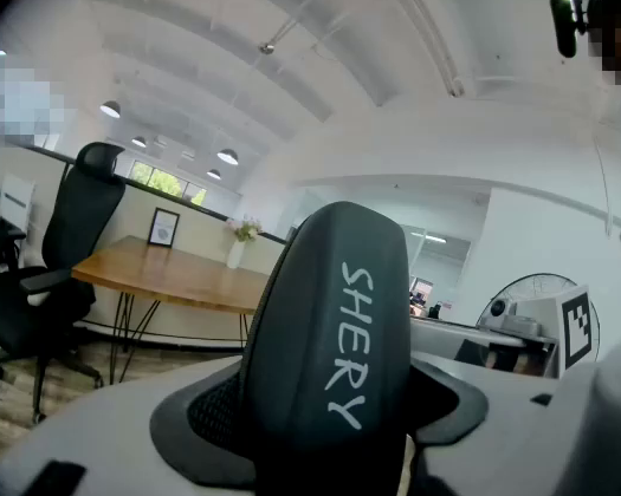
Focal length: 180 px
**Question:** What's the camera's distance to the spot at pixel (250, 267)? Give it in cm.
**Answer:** 123.7 cm

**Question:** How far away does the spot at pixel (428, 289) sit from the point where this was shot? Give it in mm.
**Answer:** 3562 mm

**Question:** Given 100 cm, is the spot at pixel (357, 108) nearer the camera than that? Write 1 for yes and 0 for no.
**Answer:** 0

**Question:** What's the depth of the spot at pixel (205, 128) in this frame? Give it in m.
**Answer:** 4.161 m

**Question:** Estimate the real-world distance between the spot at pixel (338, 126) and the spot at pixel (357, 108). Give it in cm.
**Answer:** 47.7 cm

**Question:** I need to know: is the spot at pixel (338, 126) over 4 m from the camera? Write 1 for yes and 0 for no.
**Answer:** 0

